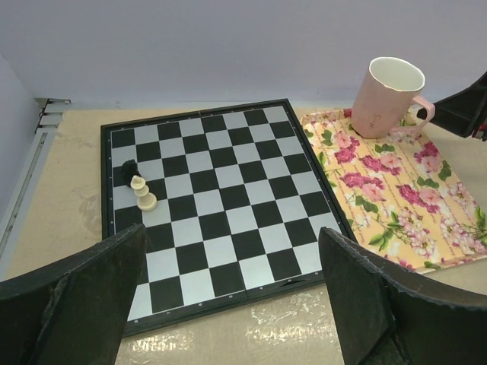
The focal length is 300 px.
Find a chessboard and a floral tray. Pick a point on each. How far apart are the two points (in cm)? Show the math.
Chessboard: pixel (233, 175), depth ≈ 43.1 cm
Floral tray: pixel (409, 209), depth ≈ 43.8 cm
Difference across the image ≈ 26.5 cm
Depth difference = 43.8 - 43.1 = 0.7 cm
Total distance = √(difference across the image² + depth difference²) = √(26.5² + 0.7²) = 26.5 cm
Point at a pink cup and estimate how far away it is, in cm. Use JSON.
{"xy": [384, 106], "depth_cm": 43.8}
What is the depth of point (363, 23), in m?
0.464
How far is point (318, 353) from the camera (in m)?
0.333
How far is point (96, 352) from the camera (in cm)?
9.9
